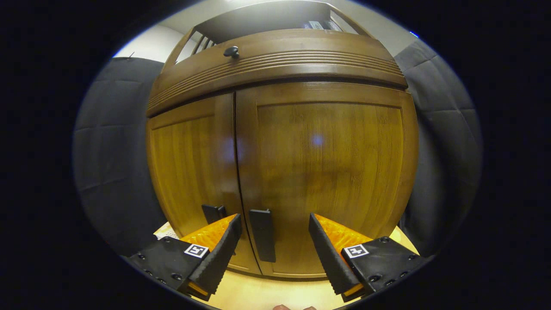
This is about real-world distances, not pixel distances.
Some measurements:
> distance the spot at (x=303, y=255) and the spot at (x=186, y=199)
It comes to 26.6 centimetres.
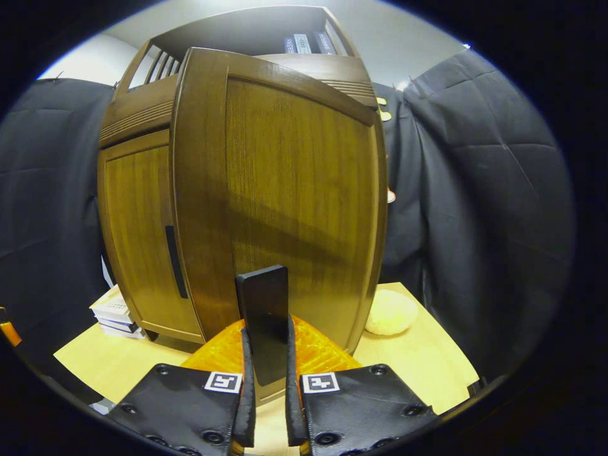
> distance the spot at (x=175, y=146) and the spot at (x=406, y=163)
It comes to 118.6 centimetres.
